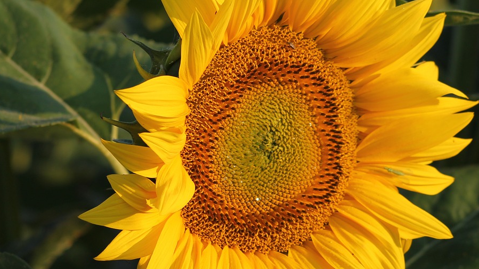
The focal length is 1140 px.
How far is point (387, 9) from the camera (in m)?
0.60
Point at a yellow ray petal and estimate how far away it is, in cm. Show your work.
Location: (410, 136)
Endpoints: (356, 154), (471, 117)
Span in pixels = sqrt((471 - 356)^2 + (154 - 117)^2) = 121 px
True span: about 6.5 cm
Distance = focal length * true span / span in pixels = 1140 * 6.5 / 121 = 61.2 cm
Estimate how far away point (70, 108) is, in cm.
67.8
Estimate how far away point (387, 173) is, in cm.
63.1
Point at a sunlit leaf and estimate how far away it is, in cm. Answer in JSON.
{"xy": [463, 261], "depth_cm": 70.2}
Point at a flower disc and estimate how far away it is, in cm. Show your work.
Location: (268, 143)
Endpoints: (249, 249), (286, 28)
Span in pixels = sqrt((286 - 249)^2 + (249 - 28)^2) = 224 px
True span: about 12.2 cm
Distance = focal length * true span / span in pixels = 1140 * 12.2 / 224 = 62.1 cm
